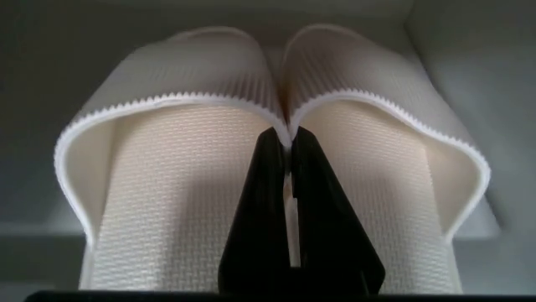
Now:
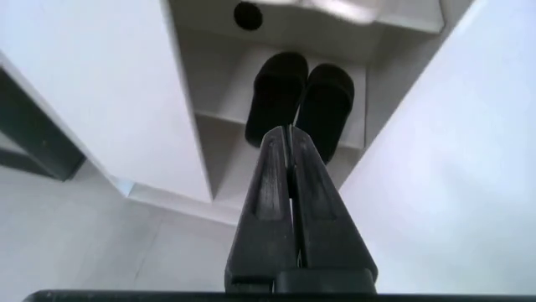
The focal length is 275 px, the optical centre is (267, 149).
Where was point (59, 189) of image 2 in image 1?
out of view
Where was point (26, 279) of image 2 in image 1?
out of view
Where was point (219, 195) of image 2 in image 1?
out of view
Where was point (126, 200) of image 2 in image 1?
out of view
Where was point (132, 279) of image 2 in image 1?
out of view
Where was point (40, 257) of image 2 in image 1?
out of view
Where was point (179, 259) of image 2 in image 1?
out of view
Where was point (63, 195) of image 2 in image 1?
out of view
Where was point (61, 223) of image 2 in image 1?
out of view
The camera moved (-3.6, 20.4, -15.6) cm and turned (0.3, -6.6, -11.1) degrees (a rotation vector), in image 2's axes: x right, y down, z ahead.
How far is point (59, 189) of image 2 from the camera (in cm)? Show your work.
In image 1: out of view, so can't triangulate
Estimated depth ≈ 86.9 cm
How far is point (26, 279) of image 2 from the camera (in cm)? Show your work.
In image 1: out of view, so can't triangulate
Estimated depth ≈ 72.4 cm
